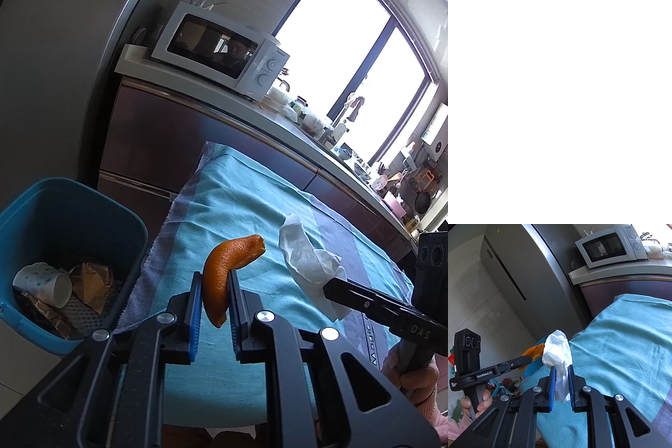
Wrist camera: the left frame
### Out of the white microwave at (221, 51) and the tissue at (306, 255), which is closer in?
The tissue.

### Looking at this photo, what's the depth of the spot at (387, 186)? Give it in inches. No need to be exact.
57 inches.

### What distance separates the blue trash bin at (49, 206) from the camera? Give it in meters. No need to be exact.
0.23 meters.

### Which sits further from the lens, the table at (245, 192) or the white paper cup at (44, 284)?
The table.

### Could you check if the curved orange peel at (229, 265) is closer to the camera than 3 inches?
No.

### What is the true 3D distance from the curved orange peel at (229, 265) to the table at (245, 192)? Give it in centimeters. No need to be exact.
22 centimeters.

